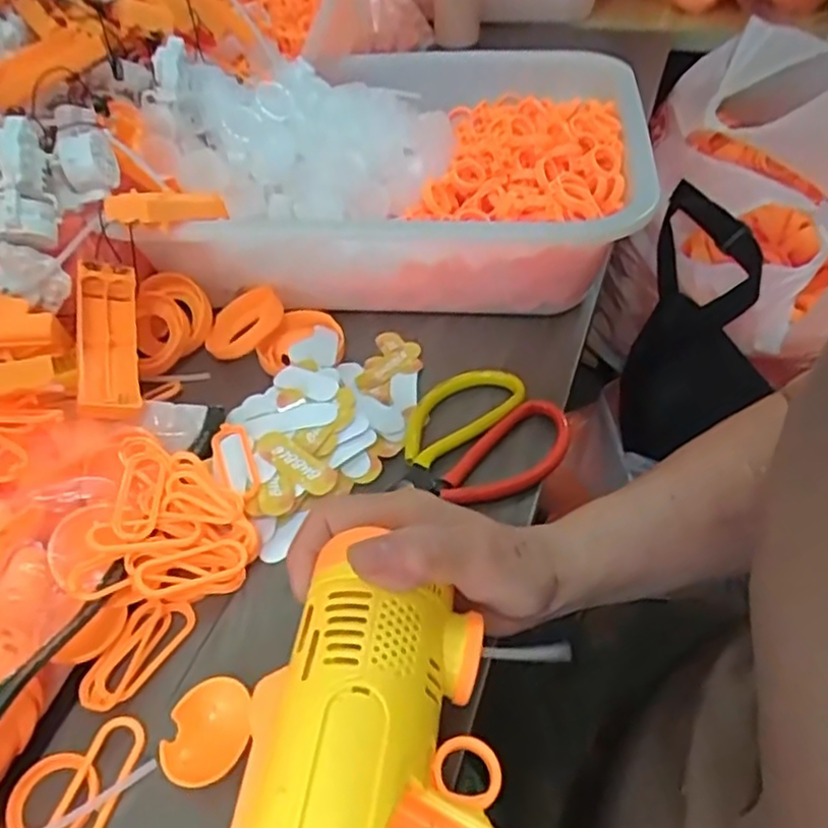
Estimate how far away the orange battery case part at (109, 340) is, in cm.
42.8
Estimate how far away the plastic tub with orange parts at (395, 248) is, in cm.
54.3
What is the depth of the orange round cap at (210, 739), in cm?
29.9
